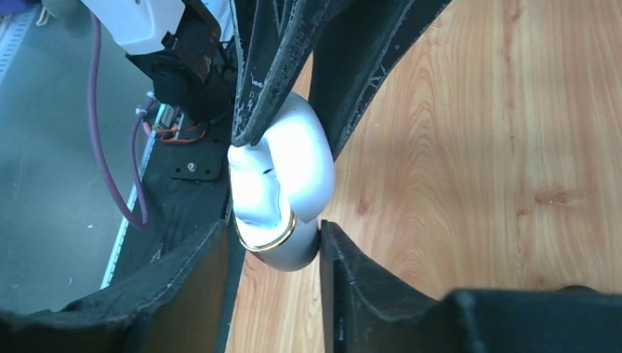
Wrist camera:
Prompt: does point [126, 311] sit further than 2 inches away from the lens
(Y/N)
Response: Y

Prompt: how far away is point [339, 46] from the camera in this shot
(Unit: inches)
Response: It's 5.3 inches away.

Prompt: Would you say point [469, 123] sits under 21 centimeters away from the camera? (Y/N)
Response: N

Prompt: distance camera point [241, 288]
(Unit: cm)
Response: I'd estimate 40.0 centimeters.

